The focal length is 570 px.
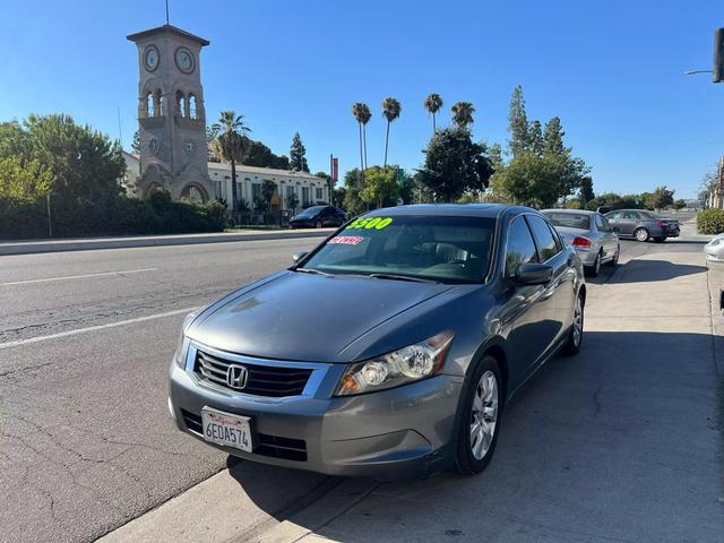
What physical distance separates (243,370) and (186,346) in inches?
23.6

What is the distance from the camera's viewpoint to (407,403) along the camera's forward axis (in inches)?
110

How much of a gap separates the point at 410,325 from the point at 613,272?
40.1 feet

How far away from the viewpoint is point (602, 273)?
44.4 ft

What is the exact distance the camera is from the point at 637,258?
55.9 feet

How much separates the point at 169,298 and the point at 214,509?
6.38 m

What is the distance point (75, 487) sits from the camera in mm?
3287

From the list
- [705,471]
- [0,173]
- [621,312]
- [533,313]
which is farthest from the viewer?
[0,173]

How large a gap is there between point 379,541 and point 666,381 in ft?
11.9

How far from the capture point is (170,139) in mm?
46562

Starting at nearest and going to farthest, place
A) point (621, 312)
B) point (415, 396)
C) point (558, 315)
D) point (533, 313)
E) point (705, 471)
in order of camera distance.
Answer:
point (415, 396), point (705, 471), point (533, 313), point (558, 315), point (621, 312)

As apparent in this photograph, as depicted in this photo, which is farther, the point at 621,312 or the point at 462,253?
the point at 621,312

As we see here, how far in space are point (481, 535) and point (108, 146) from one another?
41935mm

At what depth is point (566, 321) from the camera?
17.8 ft

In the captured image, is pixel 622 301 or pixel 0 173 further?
pixel 0 173

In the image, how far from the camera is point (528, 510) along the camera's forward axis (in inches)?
118

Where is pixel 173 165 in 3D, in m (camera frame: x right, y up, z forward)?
(-15.52, 8.72, 46.59)

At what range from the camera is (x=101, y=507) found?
3084 millimetres

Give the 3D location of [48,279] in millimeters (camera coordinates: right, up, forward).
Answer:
(-6044, -163, 10883)

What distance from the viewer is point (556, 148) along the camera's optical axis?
6956 centimetres

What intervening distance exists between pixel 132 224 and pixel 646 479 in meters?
30.7

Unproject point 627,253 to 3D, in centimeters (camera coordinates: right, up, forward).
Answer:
(906, 60, 1931)

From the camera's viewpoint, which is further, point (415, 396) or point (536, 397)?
point (536, 397)
